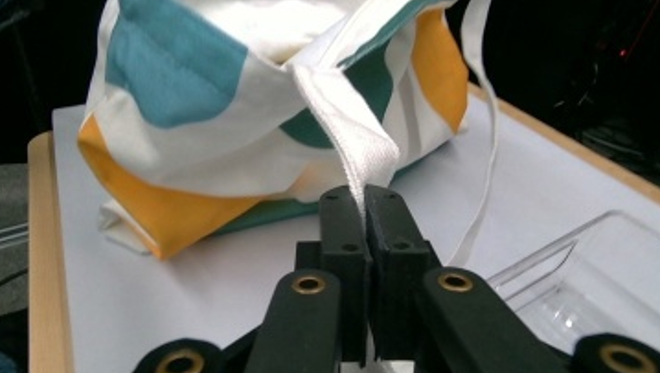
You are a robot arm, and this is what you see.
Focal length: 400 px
[request] How far does the camera sit from the spot at (311,293) in inches? Digits only.
[reply] 2.6
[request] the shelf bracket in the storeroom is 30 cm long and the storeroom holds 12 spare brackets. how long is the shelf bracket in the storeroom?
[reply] the shelf bracket is 30 cm long.
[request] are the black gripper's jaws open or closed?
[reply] closed on a strap
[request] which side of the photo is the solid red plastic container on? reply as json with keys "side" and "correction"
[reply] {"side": "right", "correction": "the plastic container is clear, not solid red"}
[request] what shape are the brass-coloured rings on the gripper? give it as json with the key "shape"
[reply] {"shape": "round"}
